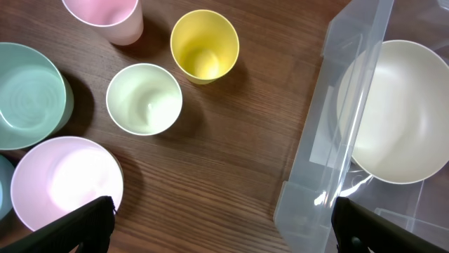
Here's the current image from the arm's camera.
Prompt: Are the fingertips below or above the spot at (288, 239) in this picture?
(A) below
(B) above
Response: B

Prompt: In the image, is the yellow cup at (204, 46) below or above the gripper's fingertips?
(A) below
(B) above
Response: B

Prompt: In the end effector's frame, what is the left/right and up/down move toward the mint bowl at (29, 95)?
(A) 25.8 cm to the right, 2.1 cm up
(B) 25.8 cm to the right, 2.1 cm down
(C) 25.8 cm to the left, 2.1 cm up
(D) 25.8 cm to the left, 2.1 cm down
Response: D

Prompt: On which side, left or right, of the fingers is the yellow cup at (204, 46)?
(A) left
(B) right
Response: A

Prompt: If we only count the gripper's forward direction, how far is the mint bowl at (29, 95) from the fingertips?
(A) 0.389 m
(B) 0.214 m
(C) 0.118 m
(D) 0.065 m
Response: B

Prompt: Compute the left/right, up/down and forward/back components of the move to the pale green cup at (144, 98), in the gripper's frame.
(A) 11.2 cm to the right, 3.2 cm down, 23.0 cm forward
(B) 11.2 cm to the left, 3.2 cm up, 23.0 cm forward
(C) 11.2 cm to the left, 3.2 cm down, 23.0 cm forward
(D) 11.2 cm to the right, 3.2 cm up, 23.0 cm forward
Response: C

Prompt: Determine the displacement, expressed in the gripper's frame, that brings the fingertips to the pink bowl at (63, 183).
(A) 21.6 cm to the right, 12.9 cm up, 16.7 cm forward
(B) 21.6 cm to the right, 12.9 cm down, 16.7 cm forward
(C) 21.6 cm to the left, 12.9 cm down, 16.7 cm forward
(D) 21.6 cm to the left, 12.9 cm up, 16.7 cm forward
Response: C

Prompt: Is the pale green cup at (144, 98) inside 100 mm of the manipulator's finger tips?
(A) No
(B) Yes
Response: A

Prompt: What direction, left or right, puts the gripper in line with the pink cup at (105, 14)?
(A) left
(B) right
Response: A

